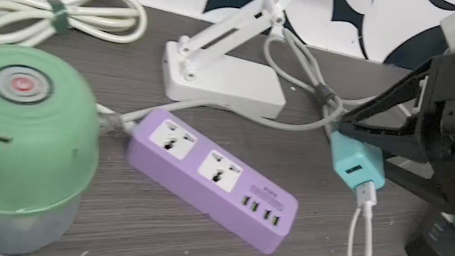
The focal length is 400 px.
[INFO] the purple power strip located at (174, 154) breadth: 5.5 centimeters.
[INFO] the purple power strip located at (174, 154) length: 15.8 centimeters.
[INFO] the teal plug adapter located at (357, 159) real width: 3.7 centimeters.
